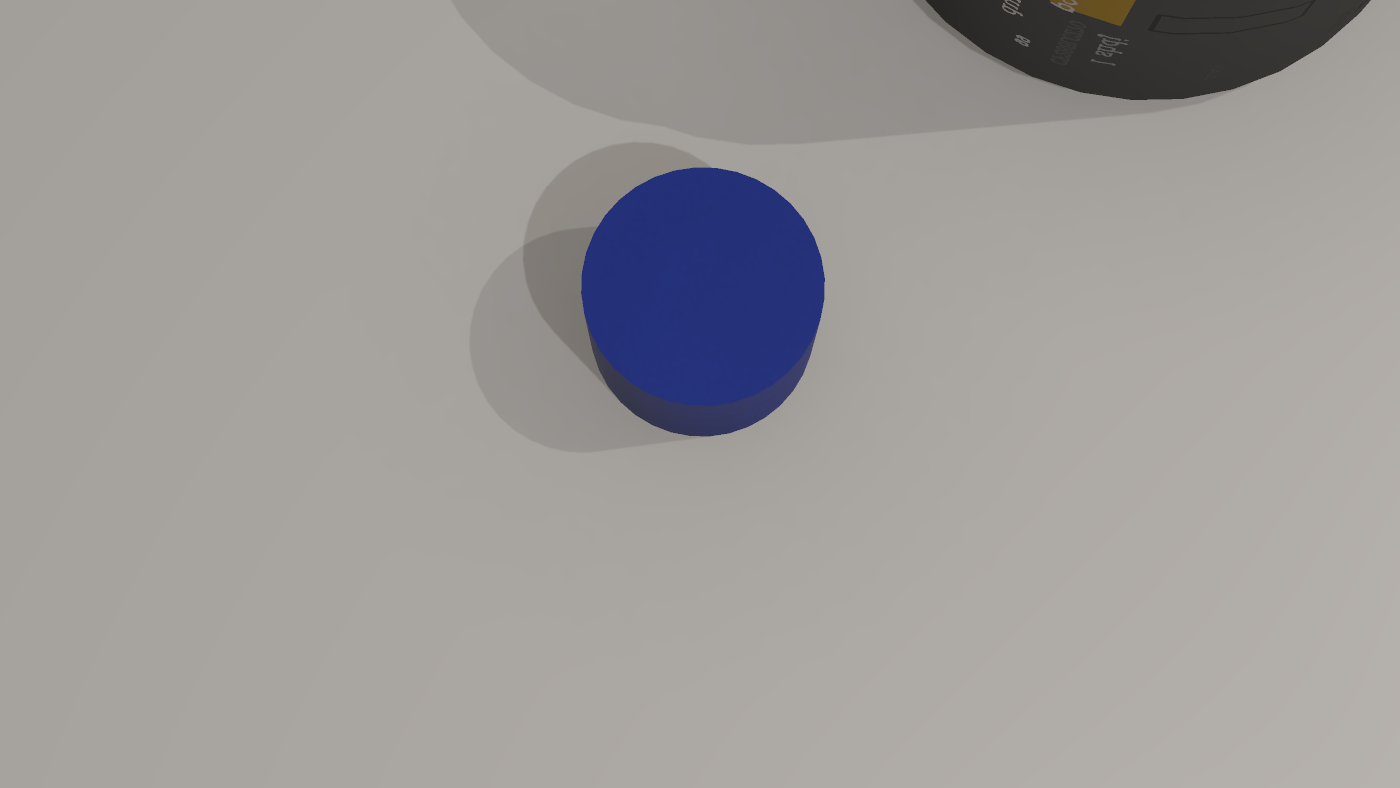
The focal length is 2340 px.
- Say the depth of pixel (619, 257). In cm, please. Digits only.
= 31.6
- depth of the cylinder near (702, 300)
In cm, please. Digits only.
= 31.5
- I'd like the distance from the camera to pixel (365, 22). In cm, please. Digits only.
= 35.0
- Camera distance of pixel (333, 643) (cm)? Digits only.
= 33.5
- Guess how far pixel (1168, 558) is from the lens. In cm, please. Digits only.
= 33.7
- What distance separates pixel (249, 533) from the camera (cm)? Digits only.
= 33.7
